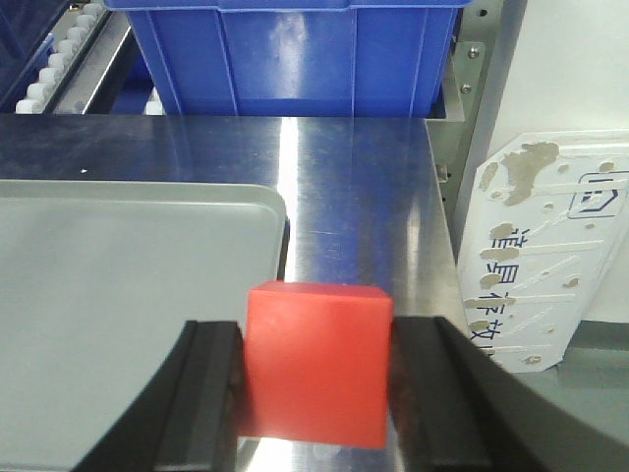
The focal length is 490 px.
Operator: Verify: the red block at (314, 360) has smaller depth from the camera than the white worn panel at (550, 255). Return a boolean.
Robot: True
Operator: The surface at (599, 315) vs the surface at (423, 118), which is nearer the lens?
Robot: surface at (423, 118)
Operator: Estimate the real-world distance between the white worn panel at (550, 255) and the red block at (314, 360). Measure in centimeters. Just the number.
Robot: 97.3
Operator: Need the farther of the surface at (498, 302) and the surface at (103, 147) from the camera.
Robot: surface at (498, 302)
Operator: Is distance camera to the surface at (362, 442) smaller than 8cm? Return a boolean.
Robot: False
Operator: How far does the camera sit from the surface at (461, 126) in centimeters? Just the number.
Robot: 57.0
